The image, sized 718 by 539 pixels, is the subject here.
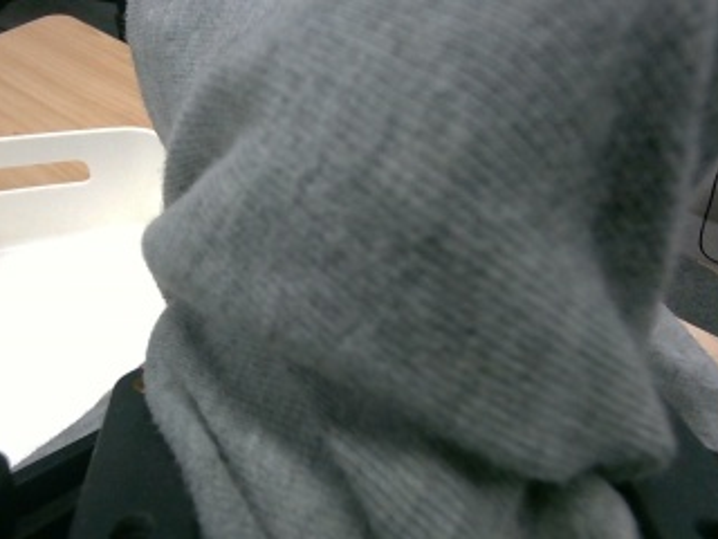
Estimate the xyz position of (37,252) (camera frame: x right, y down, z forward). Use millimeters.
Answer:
(-247, -13, 350)

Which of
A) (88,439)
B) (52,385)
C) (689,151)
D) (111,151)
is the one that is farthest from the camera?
(111,151)

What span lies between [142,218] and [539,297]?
1.265 ft

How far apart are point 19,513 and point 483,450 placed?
0.204 feet

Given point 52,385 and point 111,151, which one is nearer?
point 52,385

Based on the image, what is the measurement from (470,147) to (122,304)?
34.4cm

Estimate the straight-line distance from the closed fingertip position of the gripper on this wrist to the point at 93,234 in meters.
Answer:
0.334

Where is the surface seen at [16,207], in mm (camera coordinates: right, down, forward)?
(-244, -44, 324)

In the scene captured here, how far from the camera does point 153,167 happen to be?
1.104ft

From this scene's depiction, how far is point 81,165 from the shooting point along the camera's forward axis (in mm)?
414

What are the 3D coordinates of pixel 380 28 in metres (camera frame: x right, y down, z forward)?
(0.002, -0.025, 0.050)

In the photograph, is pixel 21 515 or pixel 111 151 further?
pixel 111 151

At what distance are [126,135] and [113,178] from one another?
0.039 metres

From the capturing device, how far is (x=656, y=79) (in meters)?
0.048

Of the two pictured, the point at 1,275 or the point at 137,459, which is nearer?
the point at 137,459

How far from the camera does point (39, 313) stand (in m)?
0.320

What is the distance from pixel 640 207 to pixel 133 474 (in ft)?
0.219

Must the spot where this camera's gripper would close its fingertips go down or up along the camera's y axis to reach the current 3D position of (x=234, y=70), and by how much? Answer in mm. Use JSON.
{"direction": "up", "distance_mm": 30}

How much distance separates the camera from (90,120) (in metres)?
0.451

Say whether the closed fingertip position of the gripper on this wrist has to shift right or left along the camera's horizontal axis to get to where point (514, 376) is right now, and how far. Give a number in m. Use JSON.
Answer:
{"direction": "right", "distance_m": 0.019}

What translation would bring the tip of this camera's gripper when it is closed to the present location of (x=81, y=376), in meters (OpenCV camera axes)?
(-0.178, 0.063, 0.188)

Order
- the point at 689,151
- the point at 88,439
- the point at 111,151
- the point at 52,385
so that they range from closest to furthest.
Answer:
the point at 689,151 < the point at 88,439 < the point at 52,385 < the point at 111,151

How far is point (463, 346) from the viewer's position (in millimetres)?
53

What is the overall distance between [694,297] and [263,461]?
150.9 cm

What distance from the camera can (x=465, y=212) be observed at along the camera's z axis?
49 millimetres

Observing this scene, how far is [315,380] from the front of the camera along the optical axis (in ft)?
0.197

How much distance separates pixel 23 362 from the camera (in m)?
0.298
